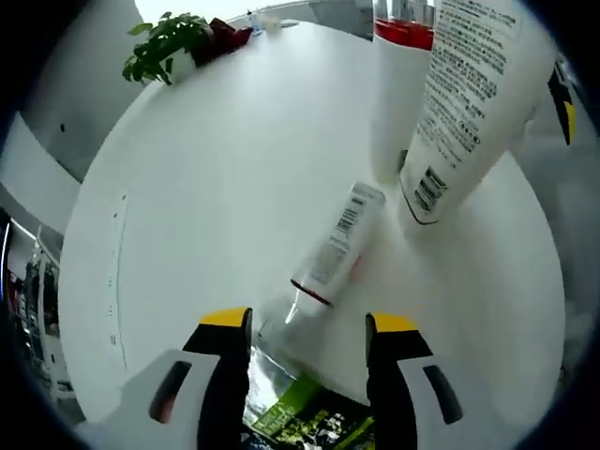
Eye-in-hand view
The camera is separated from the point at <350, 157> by 0.18 meters.
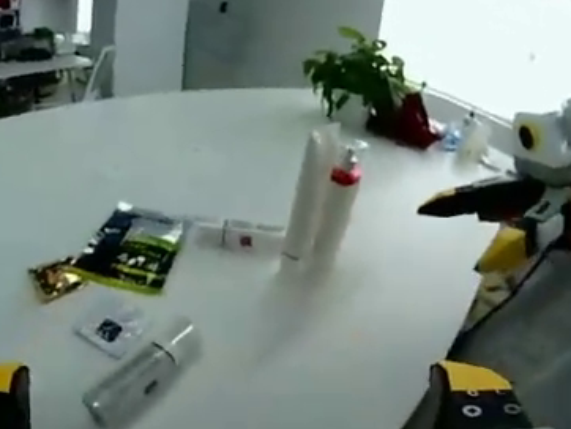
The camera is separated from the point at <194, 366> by 0.27 meters.
